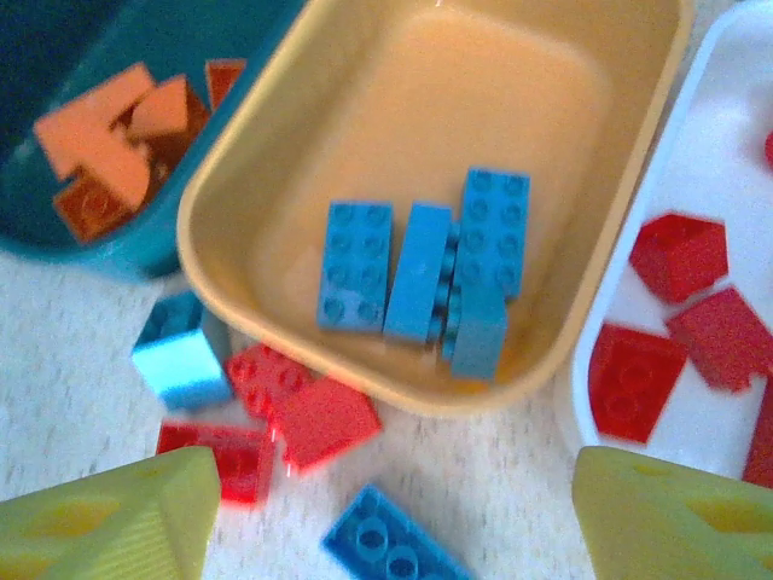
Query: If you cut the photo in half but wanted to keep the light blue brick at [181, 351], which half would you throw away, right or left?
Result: right
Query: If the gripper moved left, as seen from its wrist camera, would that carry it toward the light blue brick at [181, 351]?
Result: yes
